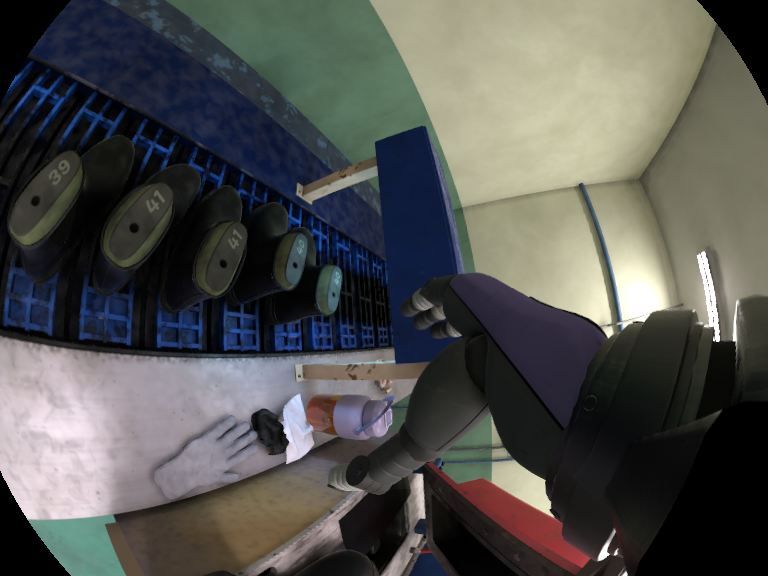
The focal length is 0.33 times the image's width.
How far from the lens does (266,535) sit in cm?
20.8

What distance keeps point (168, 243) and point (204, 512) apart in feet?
1.540

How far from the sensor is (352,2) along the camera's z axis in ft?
1.550

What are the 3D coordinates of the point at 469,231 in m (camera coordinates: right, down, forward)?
(0.691, -0.457, 1.962)

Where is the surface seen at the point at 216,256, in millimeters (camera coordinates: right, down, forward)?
(-214, -40, 278)

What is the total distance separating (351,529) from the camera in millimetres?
301

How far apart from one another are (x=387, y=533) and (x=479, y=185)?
1999 mm

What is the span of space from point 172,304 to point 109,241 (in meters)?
0.182

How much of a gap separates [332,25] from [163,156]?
758mm

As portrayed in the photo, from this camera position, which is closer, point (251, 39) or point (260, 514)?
point (260, 514)

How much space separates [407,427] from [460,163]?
1680 mm

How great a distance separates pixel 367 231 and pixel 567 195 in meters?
1.761

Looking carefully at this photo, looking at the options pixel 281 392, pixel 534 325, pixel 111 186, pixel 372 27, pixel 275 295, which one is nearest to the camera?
pixel 534 325

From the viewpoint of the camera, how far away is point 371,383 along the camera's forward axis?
88.7 centimetres

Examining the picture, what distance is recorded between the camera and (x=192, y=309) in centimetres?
38.6

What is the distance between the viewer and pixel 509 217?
1838 mm

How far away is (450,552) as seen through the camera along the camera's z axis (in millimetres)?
368

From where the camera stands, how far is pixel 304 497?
0.330 metres

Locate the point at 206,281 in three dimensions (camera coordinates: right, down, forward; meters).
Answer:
(-0.217, -0.008, 0.261)

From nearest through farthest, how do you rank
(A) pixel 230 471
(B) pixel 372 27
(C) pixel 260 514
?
(C) pixel 260 514 → (A) pixel 230 471 → (B) pixel 372 27

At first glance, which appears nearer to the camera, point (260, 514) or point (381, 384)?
point (260, 514)

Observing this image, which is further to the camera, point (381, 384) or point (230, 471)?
point (381, 384)

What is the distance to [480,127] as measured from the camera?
113.8 centimetres
